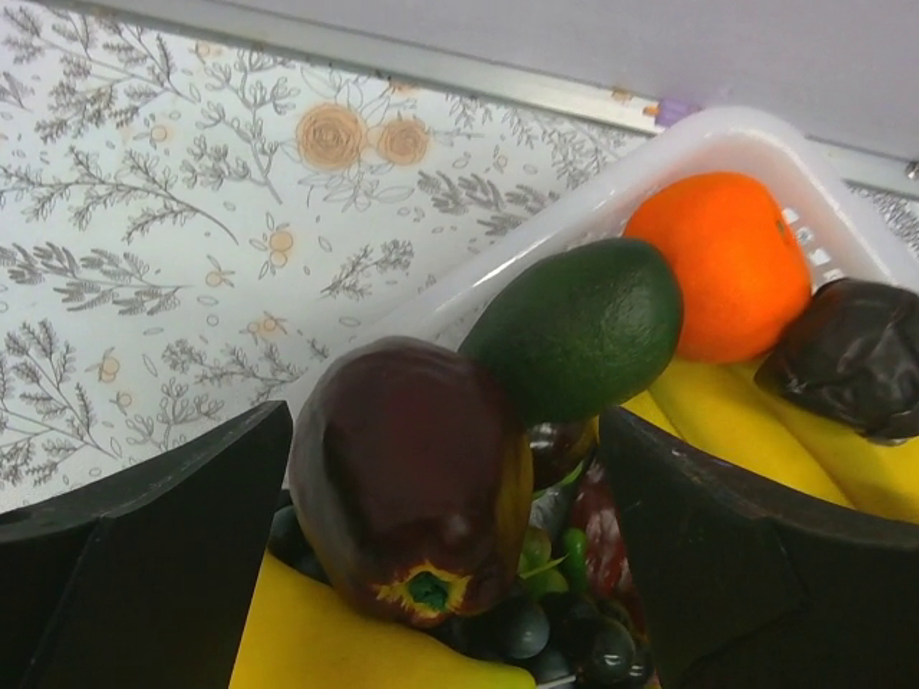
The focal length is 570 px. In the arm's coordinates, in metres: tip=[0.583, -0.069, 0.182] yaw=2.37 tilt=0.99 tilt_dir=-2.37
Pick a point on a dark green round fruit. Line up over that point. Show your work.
Dark green round fruit: at (579, 333)
Spot straight below the gripper: (443, 417)
Error right in the picture ~ 0.043 m
Error up in the picture ~ 0.026 m
Picture right, in the arm's axes = (cos(yaw), sin(yaw)) = (cos(2.37), sin(2.37)) = (-0.717, 0.697)
Picture up, in the arm's axes = (-sin(yaw), cos(yaw)) = (-0.697, -0.717)
Move = error right * picture right + error up * picture up = 0.043 * (-0.717, 0.697) + 0.026 * (-0.697, -0.717) = (-0.049, 0.011) m
New position = tip + move = (0.583, -0.069) + (-0.049, 0.011) = (0.534, -0.058) m
Length of the move = sqrt((-0.049)**2 + 0.011**2) = 0.050 m
Lined up before the move (within 0.02 m)? 0.050 >= 0.02, so no
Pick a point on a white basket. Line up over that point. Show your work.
White basket: at (840, 230)
Spot straight below the gripper: (443, 417)
Error right in the picture ~ 0.153 m
Error up in the picture ~ 0.072 m
Picture right, in the arm's axes = (cos(yaw), sin(yaw)) = (cos(2.37), sin(2.37)) = (-0.717, 0.697)
Picture up, in the arm's axes = (-sin(yaw), cos(yaw)) = (-0.697, -0.717)
Move = error right * picture right + error up * picture up = 0.153 * (-0.717, 0.697) + 0.072 * (-0.697, -0.717) = (-0.160, 0.055) m
New position = tip + move = (0.583, -0.069) + (-0.160, 0.055) = (0.423, -0.014) m
Length of the move = sqrt((-0.160)**2 + 0.055**2) = 0.169 m
Lined up before the move (within 0.02 m)? 0.169 >= 0.02, so no
